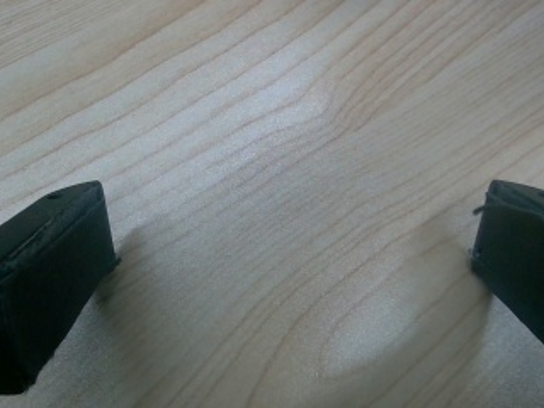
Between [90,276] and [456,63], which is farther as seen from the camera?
[456,63]

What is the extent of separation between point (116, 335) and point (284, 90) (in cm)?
8.4

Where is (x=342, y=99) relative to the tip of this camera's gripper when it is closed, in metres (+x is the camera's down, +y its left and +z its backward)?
(-0.035, -0.014, -0.003)

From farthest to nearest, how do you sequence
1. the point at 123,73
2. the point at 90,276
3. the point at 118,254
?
1. the point at 123,73
2. the point at 118,254
3. the point at 90,276

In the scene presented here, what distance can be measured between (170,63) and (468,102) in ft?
0.312

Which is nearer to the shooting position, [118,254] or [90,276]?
[90,276]

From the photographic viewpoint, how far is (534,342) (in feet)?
0.296

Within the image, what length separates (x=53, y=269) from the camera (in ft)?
0.211

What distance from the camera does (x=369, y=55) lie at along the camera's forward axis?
4.79 inches

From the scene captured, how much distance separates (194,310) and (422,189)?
70mm

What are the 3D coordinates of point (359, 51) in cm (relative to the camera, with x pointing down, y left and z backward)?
(-5.0, -2.9, -12.2)

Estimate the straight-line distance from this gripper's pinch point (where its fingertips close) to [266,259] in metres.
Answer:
0.022

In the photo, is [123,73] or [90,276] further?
[123,73]

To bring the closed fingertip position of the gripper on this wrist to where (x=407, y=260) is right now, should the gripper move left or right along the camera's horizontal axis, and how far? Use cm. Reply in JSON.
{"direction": "right", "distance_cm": 2.7}

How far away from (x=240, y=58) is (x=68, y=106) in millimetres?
56

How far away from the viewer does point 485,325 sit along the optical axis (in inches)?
3.60

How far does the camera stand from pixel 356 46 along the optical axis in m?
0.123

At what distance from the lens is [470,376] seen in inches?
3.43

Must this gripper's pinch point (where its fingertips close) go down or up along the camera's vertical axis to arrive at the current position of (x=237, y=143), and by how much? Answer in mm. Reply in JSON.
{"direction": "up", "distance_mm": 20}

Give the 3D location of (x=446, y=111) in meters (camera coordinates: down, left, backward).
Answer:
(-0.029, -0.054, -0.114)

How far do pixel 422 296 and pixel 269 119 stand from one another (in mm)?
65

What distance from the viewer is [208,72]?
118 mm

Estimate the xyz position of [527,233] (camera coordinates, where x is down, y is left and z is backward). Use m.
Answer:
(0.006, -0.049, -0.071)

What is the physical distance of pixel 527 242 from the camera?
7.1 cm

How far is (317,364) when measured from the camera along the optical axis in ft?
0.287

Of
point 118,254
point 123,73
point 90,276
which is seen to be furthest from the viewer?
point 123,73

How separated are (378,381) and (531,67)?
0.111 metres
